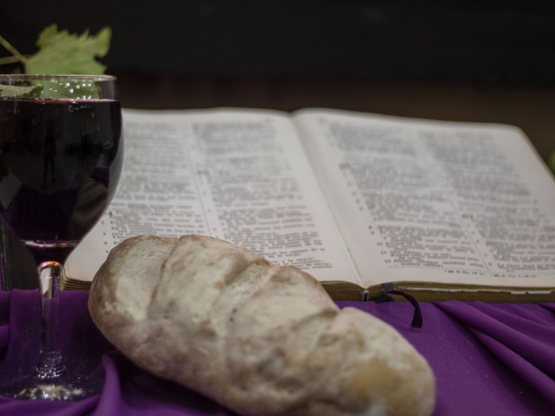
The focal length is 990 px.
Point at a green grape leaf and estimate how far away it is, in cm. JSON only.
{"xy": [69, 52], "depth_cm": 71.1}
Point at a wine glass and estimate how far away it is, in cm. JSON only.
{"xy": [50, 189], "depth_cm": 48.6}
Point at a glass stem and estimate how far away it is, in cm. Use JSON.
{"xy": [50, 322], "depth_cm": 51.0}
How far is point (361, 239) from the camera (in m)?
0.677
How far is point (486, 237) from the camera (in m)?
0.707
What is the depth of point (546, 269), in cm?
68.1
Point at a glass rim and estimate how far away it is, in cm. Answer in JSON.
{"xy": [50, 77], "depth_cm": 48.6}
